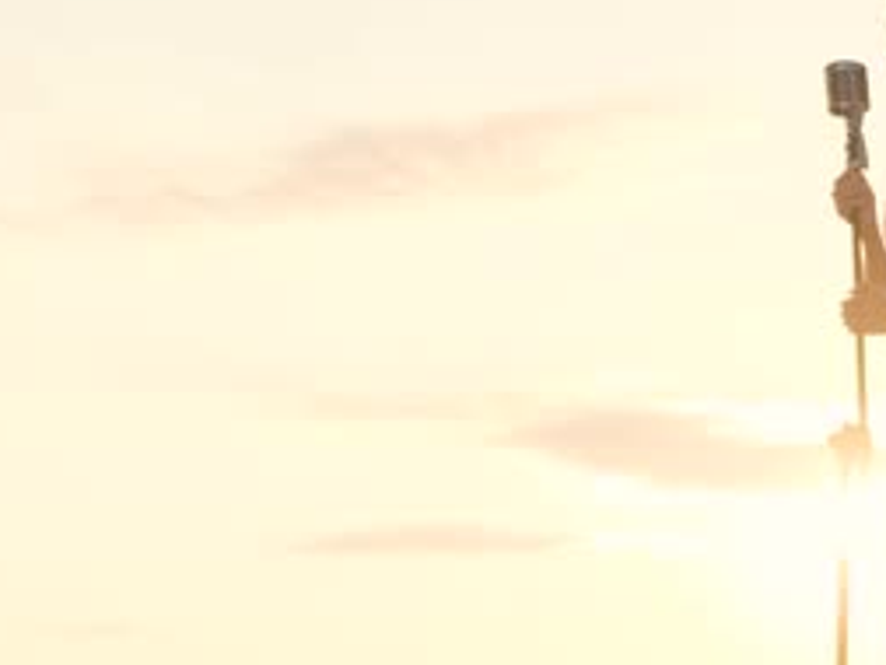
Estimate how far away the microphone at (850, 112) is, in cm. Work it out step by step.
Edges: (846, 59), (850, 168)
Real size parallel to the image plane ≈ 36.7 cm
Apparent size = sqrt((850 - 846)^2 + (168 - 59)^2) = 109 px
Focal length ≈ 3220 px
Distance = focal length * real size / apparent size = 3220 * 36.7 / 109 = 1084.2 cm
